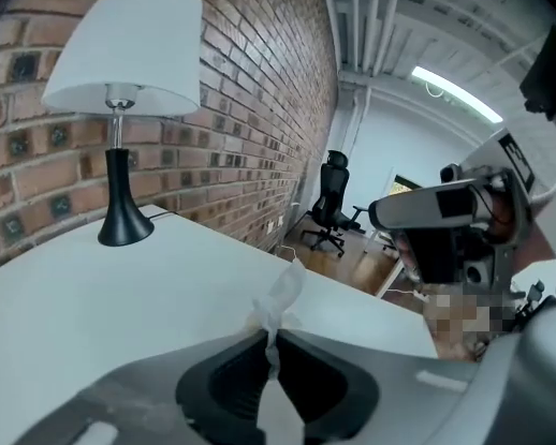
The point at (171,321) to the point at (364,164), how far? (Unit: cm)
336.7
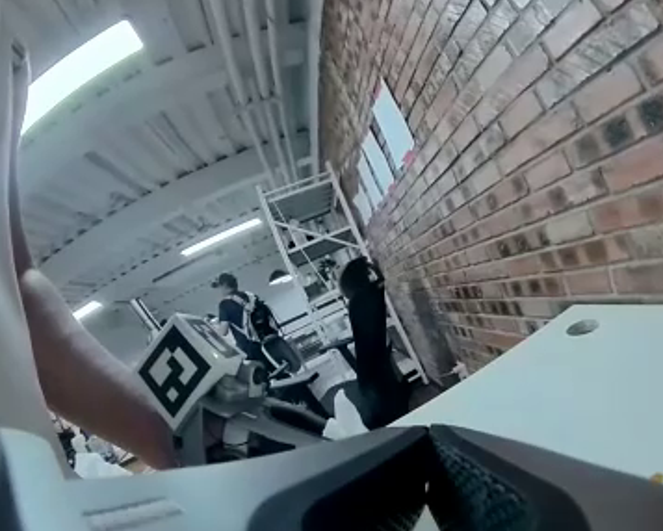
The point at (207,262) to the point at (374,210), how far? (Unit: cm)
389.1
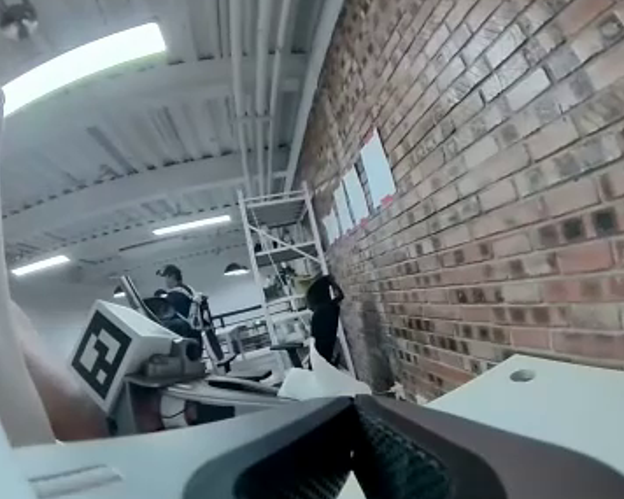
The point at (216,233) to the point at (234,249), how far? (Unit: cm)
37.0
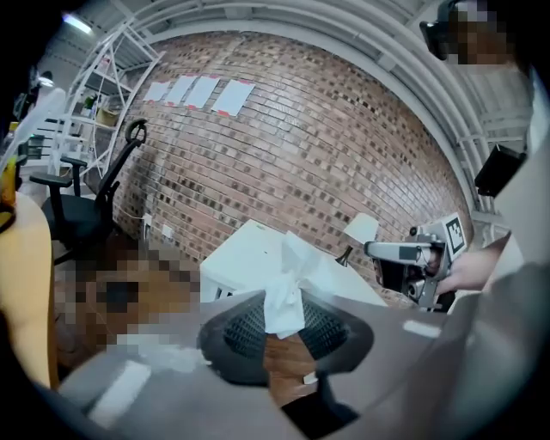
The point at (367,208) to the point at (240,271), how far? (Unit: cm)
97.3
